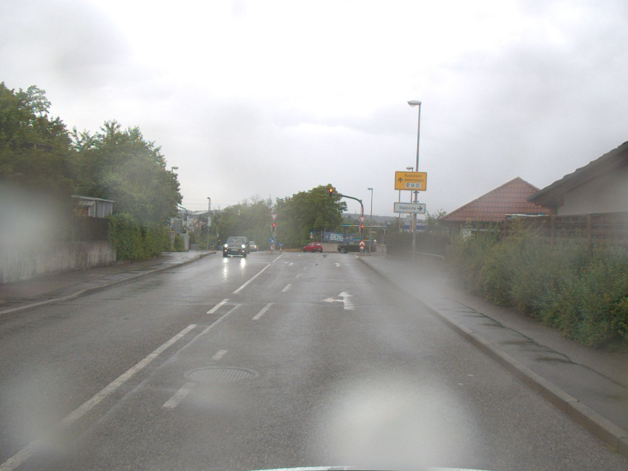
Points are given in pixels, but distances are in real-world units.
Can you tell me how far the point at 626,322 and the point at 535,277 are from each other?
3.73 meters

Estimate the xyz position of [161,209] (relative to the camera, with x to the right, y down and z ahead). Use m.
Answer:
(-8.20, -1.36, 34.66)

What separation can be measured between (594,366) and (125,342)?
6.01 metres

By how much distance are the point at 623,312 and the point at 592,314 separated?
0.62m

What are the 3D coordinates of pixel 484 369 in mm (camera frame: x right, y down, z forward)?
(1966, 1478, 7232)

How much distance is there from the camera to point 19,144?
140 ft

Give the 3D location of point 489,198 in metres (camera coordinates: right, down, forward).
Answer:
(10.57, -2.14, 37.75)

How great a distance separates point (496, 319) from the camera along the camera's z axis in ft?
35.8

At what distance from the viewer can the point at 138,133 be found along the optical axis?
53483mm

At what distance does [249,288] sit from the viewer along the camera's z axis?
18.0 meters

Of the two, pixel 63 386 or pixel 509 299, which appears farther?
pixel 509 299

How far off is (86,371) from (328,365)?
2.67 metres

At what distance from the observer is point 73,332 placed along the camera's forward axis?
32.0 ft

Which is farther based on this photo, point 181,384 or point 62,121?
point 62,121

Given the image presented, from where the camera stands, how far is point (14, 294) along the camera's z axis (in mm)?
14509

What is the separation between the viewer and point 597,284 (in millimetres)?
8446

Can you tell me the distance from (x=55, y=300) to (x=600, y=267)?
11.1 metres

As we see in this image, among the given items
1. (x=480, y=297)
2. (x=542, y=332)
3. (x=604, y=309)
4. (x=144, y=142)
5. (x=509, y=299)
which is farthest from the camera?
(x=144, y=142)

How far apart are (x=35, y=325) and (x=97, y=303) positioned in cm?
331

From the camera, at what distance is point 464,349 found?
27.7 feet

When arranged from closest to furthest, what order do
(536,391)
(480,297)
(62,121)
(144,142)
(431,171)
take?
(536,391)
(480,297)
(431,171)
(144,142)
(62,121)

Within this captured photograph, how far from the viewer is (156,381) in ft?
21.5

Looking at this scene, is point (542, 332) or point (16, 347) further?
point (542, 332)
